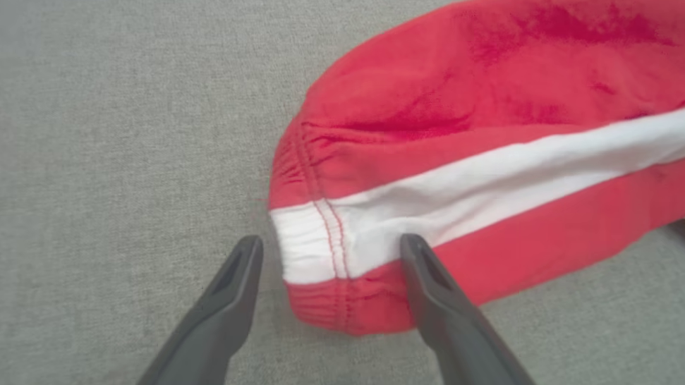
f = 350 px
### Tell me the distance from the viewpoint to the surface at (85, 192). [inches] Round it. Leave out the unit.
5

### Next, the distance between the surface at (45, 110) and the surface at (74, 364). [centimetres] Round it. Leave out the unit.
12

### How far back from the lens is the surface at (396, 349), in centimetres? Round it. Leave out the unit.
13

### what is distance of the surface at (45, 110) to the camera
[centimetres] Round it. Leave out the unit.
15

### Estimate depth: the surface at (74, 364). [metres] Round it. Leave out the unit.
0.11

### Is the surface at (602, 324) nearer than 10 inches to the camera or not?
yes

